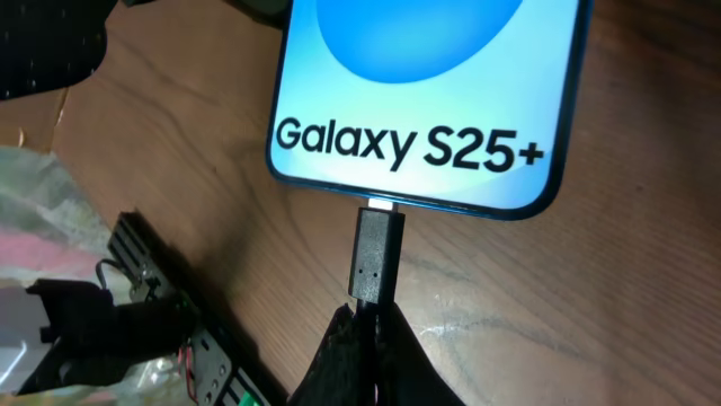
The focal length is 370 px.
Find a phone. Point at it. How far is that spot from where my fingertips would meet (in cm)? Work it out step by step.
Where the fingertips would meet: pixel (355, 335), depth ~ 9.5 cm
Phone: pixel (426, 85), depth ~ 7.9 cm
Forward = object depth - fingertip depth = 7.9 - 9.5 = -1.6 cm
Right of the fingertips ~ 1.5 cm
Down from the fingertips ~ -6.0 cm
Distance = sqrt(forward**2 + right**2 + down**2) = sqrt((-1.6)**2 + 1.5**2 + (-6.0)**2) = 6.4 cm
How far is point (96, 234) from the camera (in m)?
0.877
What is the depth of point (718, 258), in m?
0.206
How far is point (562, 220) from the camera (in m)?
0.248
